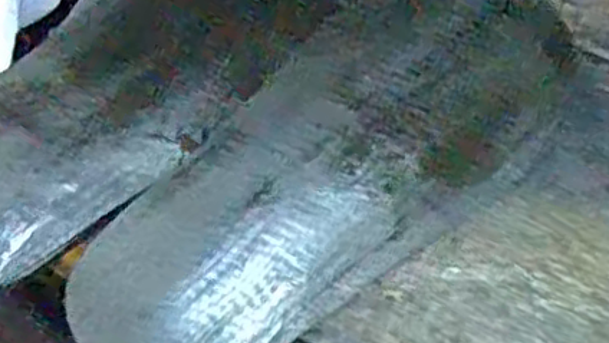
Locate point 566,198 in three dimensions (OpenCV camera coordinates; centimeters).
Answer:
(13.5, 1.4, 44.0)

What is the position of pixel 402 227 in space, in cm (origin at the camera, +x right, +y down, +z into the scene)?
(4.8, 2.7, 41.6)

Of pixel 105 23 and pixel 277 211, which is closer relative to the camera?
pixel 277 211

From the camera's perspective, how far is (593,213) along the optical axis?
0.439m

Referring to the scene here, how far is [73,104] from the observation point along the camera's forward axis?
0.417 m

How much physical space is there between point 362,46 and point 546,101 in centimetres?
10.3

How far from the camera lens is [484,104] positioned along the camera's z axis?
1.447 ft

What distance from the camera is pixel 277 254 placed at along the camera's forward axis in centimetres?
39.1

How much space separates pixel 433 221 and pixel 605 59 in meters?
0.140

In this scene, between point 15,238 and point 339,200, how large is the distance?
14.9 cm

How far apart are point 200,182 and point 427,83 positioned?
125 mm

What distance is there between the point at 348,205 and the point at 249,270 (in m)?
0.056

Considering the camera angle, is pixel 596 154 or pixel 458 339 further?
pixel 596 154

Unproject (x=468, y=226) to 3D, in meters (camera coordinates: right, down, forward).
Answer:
(0.082, 0.027, 0.426)

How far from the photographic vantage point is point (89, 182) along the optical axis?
1.325 feet

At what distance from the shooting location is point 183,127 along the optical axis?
41.9 cm

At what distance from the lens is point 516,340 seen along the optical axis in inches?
15.94

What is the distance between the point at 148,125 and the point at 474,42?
17.4 cm

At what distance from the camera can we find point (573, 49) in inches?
18.29

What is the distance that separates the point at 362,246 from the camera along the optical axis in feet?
1.332
